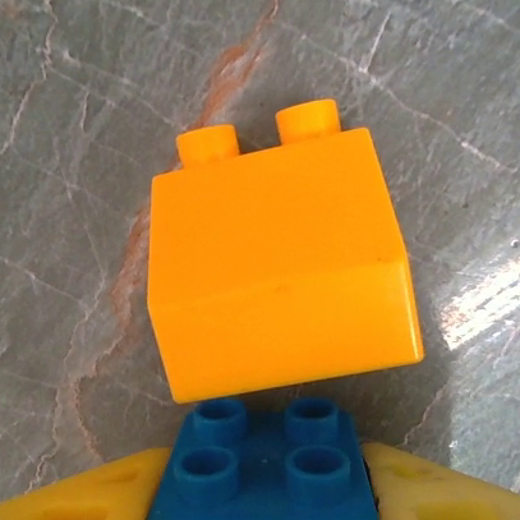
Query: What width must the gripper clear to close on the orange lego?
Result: Approximately 3.1cm
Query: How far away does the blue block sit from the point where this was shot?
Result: Approximately 6.8cm
